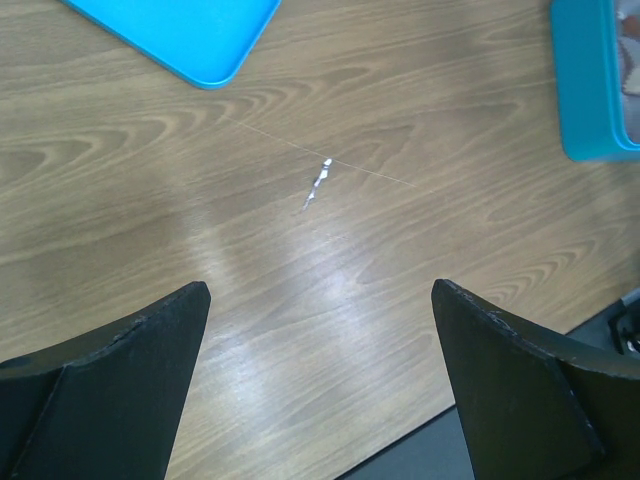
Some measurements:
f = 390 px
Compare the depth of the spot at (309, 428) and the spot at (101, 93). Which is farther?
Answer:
The spot at (309, 428)
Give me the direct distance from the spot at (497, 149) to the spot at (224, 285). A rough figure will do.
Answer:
289 millimetres
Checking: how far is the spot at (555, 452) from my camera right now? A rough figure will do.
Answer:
72 millimetres
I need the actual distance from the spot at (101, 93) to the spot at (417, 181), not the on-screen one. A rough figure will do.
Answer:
251 millimetres
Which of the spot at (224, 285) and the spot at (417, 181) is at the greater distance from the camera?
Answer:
The spot at (417, 181)
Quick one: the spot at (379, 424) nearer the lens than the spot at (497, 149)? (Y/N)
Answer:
Y
